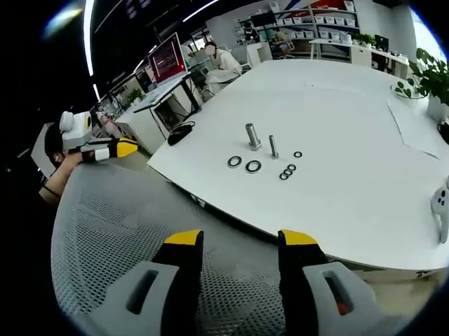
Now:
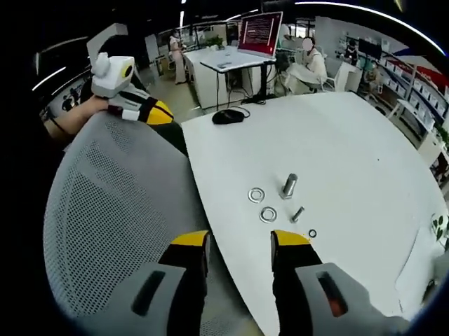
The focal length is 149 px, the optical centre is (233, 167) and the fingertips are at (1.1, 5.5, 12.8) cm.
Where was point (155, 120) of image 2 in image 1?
[124, 152]
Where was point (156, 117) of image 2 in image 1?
[124, 149]
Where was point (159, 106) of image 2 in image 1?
[123, 139]
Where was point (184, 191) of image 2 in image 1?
[173, 199]
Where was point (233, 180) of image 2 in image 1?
[210, 165]
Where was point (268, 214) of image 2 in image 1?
[253, 166]
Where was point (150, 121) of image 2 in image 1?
[120, 154]
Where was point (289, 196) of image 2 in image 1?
[258, 145]
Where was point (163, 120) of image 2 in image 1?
[130, 149]
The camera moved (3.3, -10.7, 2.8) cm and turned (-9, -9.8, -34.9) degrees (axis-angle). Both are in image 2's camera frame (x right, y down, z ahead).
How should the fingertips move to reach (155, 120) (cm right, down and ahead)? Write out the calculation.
Match in image 1: (124, 152)
Lens distortion: too large to triangulate
Depth by eye ~ 24.5 cm
Right of the camera ~ -14.9 cm
Down from the camera ~ -9.0 cm
From the fingertips = (right, down, depth) - fingertips = (-14.9, -9.0, 24.5) - (1.1, 5.5, 12.8) = (-16.0, -14.5, 11.7) cm
Would the fingertips close on that exact spot? no
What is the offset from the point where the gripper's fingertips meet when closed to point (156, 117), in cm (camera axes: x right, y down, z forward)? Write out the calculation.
Match in image 1: (124, 149)
Lens distortion: too large to triangulate
Depth by eye ~ 24.3 cm
Right of the camera ~ -14.5 cm
Down from the camera ~ -9.5 cm
From the fingertips = (right, down, depth) - fingertips = (-14.5, -9.5, 24.3) - (1.1, 5.5, 12.8) = (-15.6, -15.0, 11.5) cm
Would the fingertips close on that exact spot? no
